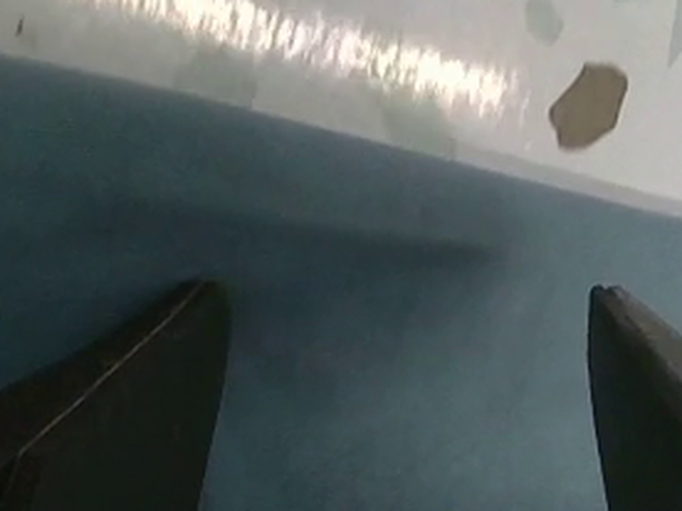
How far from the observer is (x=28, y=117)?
0.140 meters

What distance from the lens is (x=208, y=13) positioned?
14.6cm

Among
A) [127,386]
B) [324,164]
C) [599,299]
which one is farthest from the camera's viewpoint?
[324,164]

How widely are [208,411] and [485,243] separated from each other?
0.059 m

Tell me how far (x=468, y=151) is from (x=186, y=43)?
0.053 metres

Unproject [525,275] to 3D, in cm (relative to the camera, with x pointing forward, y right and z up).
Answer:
(17.9, 3.4, -0.4)

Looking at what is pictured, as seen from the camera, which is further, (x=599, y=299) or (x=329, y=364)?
(x=329, y=364)

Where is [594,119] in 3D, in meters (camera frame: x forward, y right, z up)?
(0.177, 0.048, 0.026)

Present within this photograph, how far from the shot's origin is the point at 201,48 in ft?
0.483

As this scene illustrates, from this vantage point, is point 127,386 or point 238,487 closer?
point 127,386

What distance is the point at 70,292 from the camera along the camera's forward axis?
14.8 cm

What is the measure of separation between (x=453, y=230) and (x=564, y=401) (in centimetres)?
4.5

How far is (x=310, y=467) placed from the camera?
17.0cm

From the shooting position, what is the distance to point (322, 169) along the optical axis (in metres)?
0.159

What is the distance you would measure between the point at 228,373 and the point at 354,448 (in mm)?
28

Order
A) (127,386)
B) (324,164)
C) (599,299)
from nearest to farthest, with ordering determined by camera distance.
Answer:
(127,386), (599,299), (324,164)

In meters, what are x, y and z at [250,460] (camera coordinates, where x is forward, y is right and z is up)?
(0.165, -0.014, -0.033)

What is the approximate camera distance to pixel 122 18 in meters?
0.142

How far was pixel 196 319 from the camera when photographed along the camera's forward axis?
0.444 ft

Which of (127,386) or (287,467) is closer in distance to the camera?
(127,386)

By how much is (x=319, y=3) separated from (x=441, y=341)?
0.209 feet

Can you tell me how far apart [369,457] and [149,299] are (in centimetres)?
5.0

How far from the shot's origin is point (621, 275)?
0.616 ft
